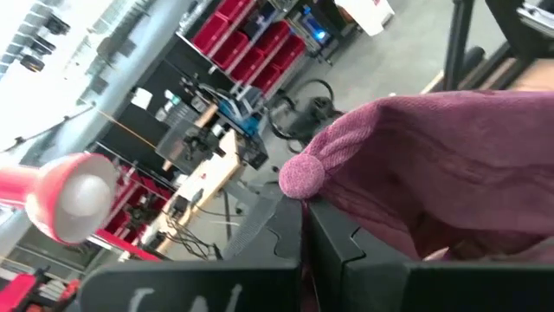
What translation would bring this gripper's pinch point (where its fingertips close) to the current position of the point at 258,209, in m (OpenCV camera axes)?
(-0.110, 0.223, 1.239)

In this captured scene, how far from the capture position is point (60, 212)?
338mm

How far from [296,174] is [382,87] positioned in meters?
2.628

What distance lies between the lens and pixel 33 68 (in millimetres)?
3351

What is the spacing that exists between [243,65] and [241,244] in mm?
3019

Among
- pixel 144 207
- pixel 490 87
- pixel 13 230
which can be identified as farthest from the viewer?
pixel 13 230

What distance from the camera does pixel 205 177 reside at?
1965 mm

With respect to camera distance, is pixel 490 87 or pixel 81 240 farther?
pixel 490 87

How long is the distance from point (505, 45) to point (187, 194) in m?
1.901

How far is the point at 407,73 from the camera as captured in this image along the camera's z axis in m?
2.331

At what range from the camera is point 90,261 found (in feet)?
14.353

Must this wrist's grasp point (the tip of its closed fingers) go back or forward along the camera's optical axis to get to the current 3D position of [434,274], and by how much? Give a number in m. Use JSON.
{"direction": "back", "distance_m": 0.075}

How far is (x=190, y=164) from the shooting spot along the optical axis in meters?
2.392

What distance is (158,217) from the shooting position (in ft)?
7.283

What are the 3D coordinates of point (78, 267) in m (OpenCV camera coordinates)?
(-3.084, 1.666, 4.257)

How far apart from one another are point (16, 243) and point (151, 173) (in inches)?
80.54

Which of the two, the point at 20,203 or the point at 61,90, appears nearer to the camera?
the point at 20,203

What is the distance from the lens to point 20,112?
335.7 cm

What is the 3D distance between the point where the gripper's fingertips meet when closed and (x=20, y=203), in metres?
0.421

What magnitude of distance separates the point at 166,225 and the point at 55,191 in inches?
69.18

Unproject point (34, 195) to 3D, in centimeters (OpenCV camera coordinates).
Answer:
(-30.3, 4.5, 34.2)

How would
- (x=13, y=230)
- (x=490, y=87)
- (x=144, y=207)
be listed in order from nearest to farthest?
(x=490, y=87), (x=144, y=207), (x=13, y=230)

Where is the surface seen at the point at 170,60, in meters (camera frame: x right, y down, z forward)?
(-1.395, -1.268, 3.595)

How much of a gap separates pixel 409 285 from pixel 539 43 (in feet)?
2.171

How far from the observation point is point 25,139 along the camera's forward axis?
3.508m

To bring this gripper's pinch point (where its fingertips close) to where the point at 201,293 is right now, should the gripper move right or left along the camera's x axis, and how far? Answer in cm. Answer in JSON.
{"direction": "left", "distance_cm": 2.0}

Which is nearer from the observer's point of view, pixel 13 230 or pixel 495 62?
pixel 495 62
